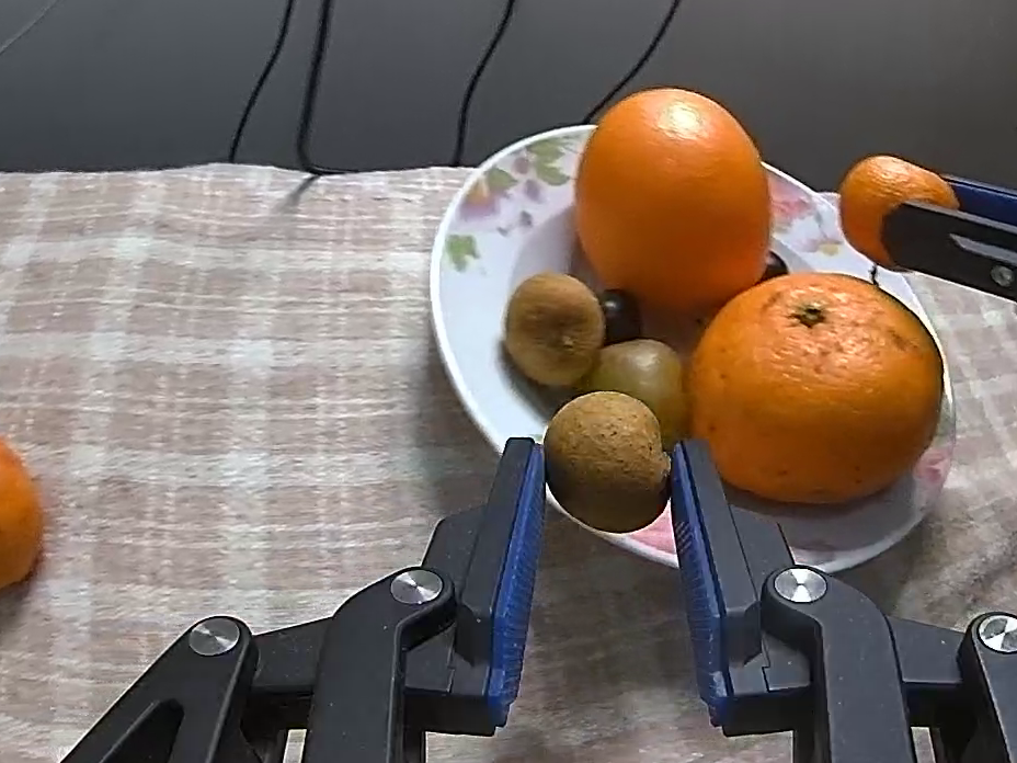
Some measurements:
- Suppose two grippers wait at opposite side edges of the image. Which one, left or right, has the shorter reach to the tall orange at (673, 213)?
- right
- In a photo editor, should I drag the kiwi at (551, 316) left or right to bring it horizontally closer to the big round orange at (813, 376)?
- right
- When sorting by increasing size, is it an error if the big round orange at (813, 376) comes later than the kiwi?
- no
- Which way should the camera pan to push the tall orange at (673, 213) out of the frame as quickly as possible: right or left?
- left
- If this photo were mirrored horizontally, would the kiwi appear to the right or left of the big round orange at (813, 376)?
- right
